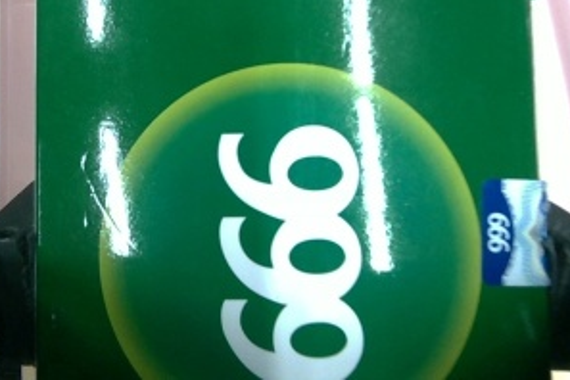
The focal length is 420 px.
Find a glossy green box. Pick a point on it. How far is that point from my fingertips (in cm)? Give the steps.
Where the fingertips would meet: pixel (260, 173), depth: about 11.2 cm
Glossy green box: pixel (286, 98), depth: about 6.4 cm
Ahead = object depth - fingertip depth = 6.4 - 11.2 = -4.8 cm
Right of the fingertips: about 0.0 cm
Down from the fingertips: about -1.4 cm
Total distance = sqrt(ahead^2 + right^2 + down^2) = sqrt((-4.8)^2 + 0.0^2 + (-1.4)^2) = 5.0 cm
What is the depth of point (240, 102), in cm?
6.4
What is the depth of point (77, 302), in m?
0.07
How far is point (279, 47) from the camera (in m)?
0.06
